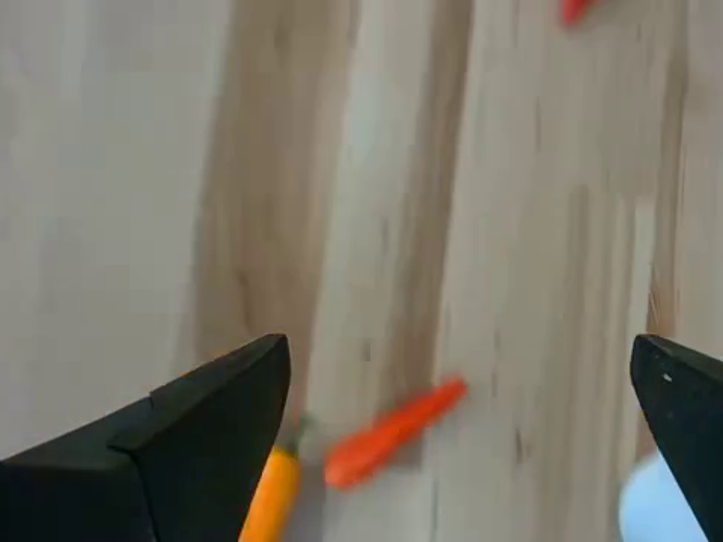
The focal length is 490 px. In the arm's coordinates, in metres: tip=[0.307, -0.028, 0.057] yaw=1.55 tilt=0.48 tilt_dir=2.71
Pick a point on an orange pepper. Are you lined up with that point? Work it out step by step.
Orange pepper: pixel (392, 434)
Going straight down, the gripper lands at: (412, 345)
Error right in the picture ≈ -0.008 m
Error up in the picture ≈ -0.029 m
Picture right, in the arm's axes = (cos(yaw), sin(yaw)) = (cos(1.55), sin(1.55)) = (0.021, 1.000)
Picture up, in the arm's axes = (-sin(yaw), cos(yaw)) = (-1.000, 0.021)
Move = error right × picture right + error up × picture up = -0.008 × (0.021, 1.000) + (-0.029) × (-1.000, 0.021) = (0.029, -0.009) m
Goal = tip + move = (0.307, -0.028) + (0.029, -0.009) = (0.336, -0.037) m
Distance to move = √(0.029² + (-0.009)²) = 0.030 m
Lined up (within 0.02 m)? 0.030 ≥ 0.02, so no
